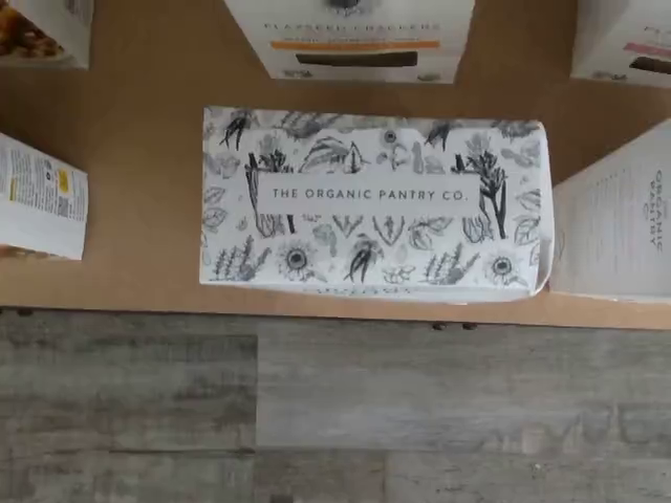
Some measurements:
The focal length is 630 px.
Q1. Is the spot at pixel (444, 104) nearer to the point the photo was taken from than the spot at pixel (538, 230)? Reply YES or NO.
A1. NO

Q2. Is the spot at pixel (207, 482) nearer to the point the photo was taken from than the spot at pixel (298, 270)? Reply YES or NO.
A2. NO

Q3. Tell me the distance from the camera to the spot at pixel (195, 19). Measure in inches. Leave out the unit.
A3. 16.7

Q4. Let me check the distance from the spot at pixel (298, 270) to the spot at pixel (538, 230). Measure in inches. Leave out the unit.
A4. 3.2

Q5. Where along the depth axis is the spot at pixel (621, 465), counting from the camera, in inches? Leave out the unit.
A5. 17.8

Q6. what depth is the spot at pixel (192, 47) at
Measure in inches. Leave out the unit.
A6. 16.6

